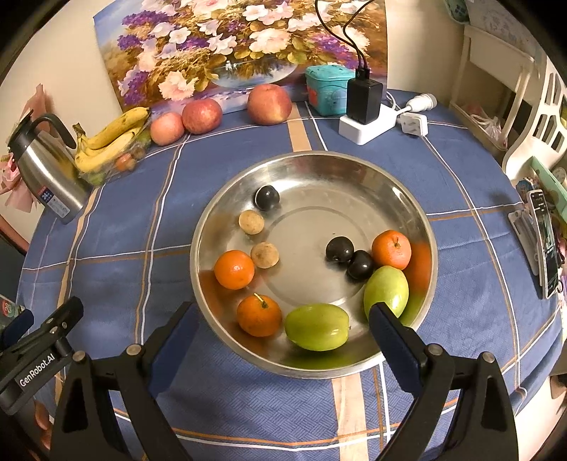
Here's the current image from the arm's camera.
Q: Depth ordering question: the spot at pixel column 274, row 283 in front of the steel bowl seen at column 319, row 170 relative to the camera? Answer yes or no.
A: Yes.
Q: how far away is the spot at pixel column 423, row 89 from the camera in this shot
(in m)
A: 0.372 m.
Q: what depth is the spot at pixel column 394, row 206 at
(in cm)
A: 20.9 cm.
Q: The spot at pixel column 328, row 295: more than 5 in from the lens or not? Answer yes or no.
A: Yes.
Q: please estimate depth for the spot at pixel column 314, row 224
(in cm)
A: 22.8 cm.
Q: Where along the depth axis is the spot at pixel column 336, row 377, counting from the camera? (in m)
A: 0.129 m.
